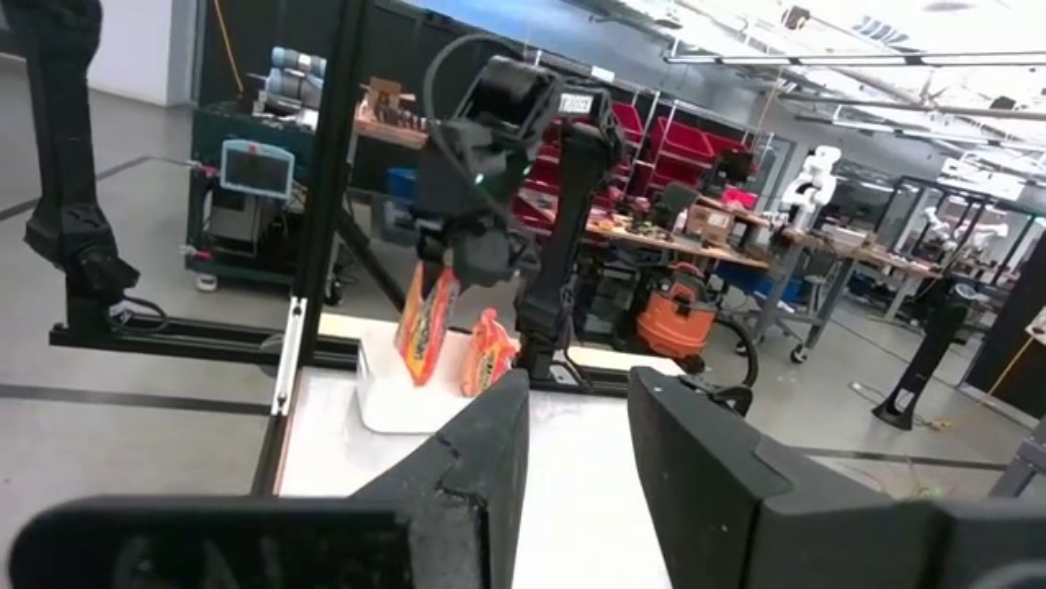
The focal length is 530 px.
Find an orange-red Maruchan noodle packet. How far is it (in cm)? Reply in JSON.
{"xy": [427, 311], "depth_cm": 58.8}
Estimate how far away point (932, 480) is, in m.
2.83
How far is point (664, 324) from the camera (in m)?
3.28
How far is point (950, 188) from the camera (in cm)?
473.0
